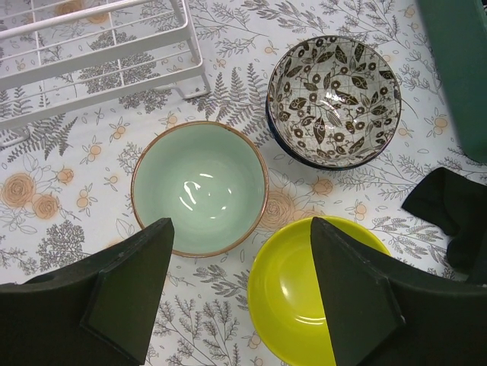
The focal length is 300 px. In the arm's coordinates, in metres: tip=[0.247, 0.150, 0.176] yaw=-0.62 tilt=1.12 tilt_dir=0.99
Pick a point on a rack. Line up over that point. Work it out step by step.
Rack: at (81, 65)
Spot straight below the gripper: (254, 243)
Error right in the image ≈ -0.138 m
Error up in the image ≈ 0.138 m
Image right, in the arm's axes = (cos(yaw), sin(yaw)) = (cos(-0.62), sin(-0.62)) = (0.814, -0.581)
Image up, in the arm's axes = (-sin(yaw), cos(yaw)) = (0.581, 0.814)
Move = error right × image right + error up × image up = -0.138 × (0.814, -0.581) + 0.138 × (0.581, 0.814) = (-0.032, 0.193) m
Target = tip + move = (0.247, 0.150) + (-0.032, 0.193) = (0.215, 0.343) m
Distance to move = √((-0.032)² + 0.193²) = 0.196 m
Already lined up (within 0.02 m)? 0.196 ≥ 0.02, so no
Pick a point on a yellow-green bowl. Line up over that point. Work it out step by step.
Yellow-green bowl: at (284, 297)
Spot straight below the gripper: (254, 243)
Error right in the image ≈ 0.027 m
Error up in the image ≈ -0.050 m
Image right, in the arm's axes = (cos(yaw), sin(yaw)) = (cos(-0.62), sin(-0.62)) = (0.814, -0.581)
Image up, in the arm's axes = (-sin(yaw), cos(yaw)) = (0.581, 0.814)
Move = error right × image right + error up × image up = 0.027 × (0.814, -0.581) + (-0.050) × (0.581, 0.814) = (-0.007, -0.056) m
Target = tip + move = (0.247, 0.150) + (-0.007, -0.056) = (0.240, 0.094) m
Distance to move = √((-0.007)² + (-0.056)²) = 0.056 m
Already lined up (within 0.02 m)? 0.056 ≥ 0.02, so no
